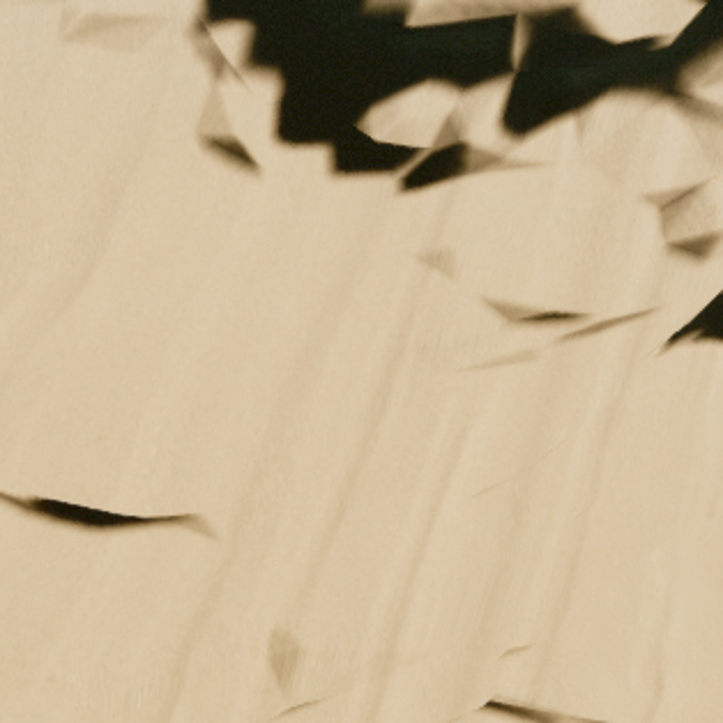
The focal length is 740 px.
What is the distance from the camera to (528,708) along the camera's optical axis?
8068mm

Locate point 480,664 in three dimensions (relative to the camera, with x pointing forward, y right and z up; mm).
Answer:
(7681, 1170, -3038)

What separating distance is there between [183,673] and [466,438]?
3.39m

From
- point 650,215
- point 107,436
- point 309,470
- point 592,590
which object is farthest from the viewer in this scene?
point 592,590

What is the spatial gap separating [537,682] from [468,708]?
0.83 metres

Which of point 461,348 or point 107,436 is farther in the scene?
point 461,348

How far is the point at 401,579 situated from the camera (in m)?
6.86

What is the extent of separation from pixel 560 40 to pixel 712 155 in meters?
1.94

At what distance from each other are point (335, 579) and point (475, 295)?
305 cm

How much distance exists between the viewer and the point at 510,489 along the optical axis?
736 cm

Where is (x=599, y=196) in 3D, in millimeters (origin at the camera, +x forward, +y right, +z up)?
(7333, 2324, 1637)

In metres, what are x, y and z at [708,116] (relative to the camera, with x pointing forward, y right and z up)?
(7.22, 3.32, 2.38)

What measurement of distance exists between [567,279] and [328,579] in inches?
145

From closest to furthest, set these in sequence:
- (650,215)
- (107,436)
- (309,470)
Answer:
(107,436) < (309,470) < (650,215)

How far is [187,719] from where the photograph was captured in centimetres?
657

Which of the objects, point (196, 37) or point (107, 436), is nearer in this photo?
point (107, 436)

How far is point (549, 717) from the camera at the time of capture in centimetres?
813

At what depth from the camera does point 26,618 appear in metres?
6.40

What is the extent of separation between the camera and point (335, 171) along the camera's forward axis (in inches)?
290

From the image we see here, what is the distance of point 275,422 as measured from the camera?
6.83m

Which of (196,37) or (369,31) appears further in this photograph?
(196,37)

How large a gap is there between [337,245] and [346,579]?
320 centimetres

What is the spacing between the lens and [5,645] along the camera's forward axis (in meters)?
6.29
